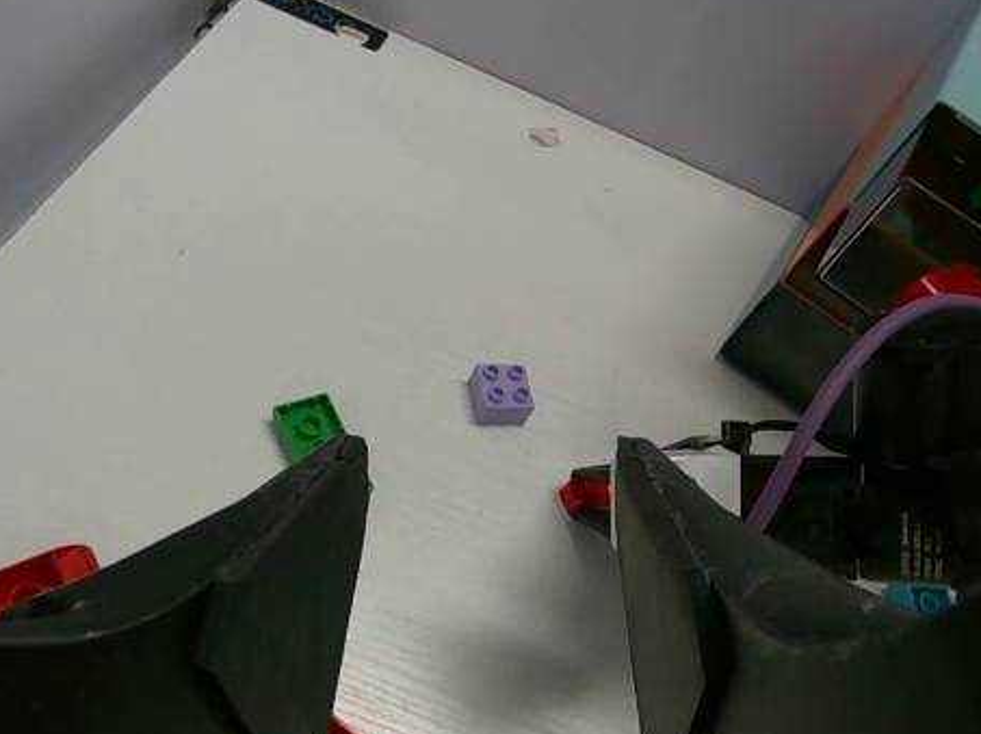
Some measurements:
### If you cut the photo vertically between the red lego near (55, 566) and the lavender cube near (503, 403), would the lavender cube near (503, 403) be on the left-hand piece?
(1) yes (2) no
(2) no

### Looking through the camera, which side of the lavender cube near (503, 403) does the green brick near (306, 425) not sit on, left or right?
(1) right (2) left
(1) right

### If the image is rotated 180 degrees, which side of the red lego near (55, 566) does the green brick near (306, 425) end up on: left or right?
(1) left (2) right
(1) left

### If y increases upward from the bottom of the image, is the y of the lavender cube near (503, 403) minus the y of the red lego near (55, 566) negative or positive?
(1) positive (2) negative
(1) positive

